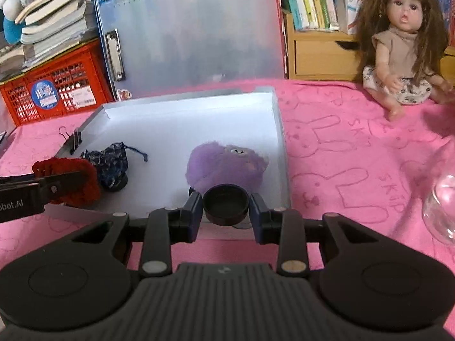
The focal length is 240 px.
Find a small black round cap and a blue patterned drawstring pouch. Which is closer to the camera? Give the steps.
Small black round cap: at (226, 205), depth ≈ 13.5 cm
Blue patterned drawstring pouch: at (111, 162), depth ≈ 24.8 cm
Compare the depths: 13.5 < 24.8
Closer to the camera: small black round cap
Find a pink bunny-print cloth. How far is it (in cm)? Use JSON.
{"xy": [355, 155], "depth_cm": 25.1}
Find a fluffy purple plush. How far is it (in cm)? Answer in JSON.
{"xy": [224, 162], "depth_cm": 21.2}
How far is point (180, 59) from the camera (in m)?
0.41
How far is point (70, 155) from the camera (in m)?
0.30
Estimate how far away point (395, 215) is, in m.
0.18
